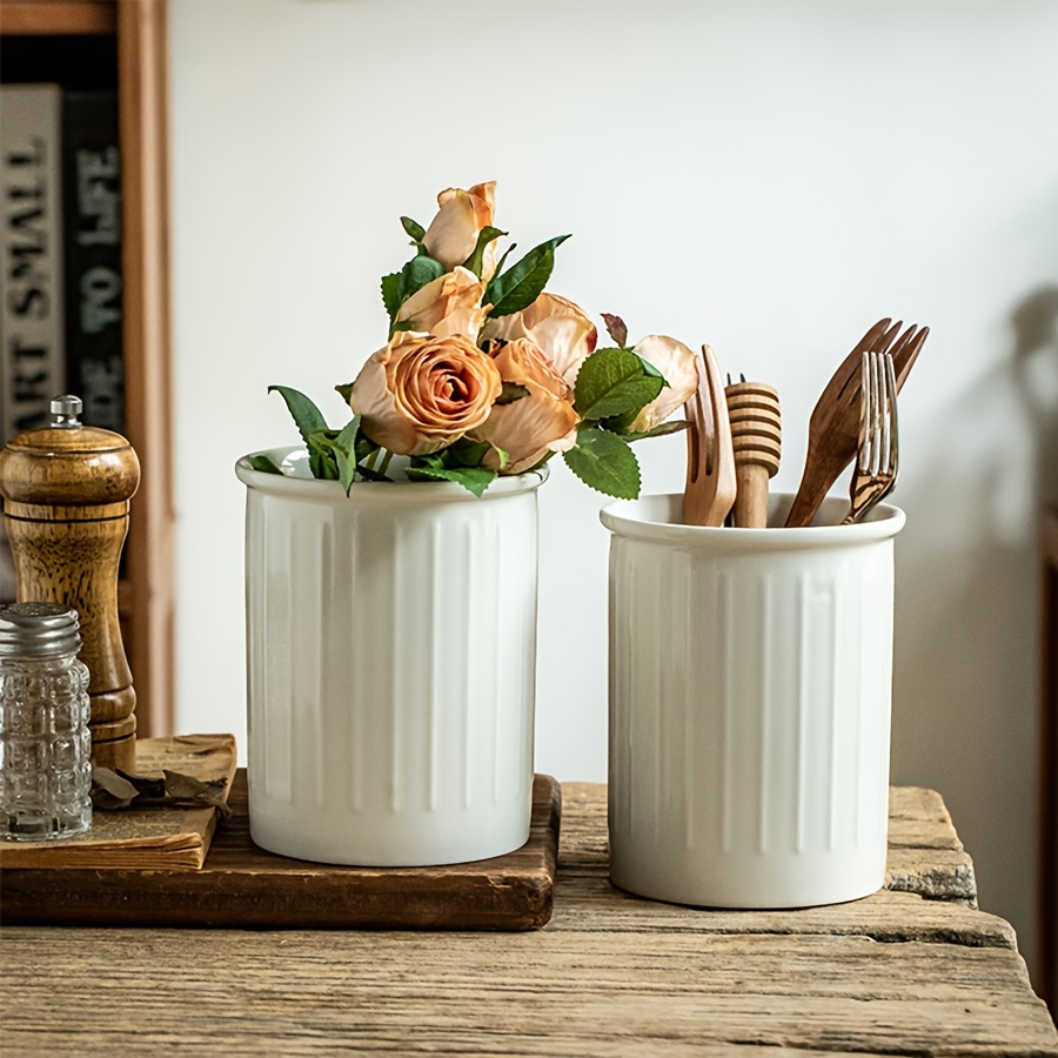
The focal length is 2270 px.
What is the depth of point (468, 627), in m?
0.91
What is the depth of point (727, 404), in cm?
94.4
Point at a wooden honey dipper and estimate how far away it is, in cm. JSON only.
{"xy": [754, 448], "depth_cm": 94.1}
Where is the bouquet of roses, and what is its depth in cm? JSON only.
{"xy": [491, 373], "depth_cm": 86.7}
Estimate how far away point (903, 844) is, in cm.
100.3
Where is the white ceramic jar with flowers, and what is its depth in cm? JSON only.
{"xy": [429, 550], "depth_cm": 89.9}
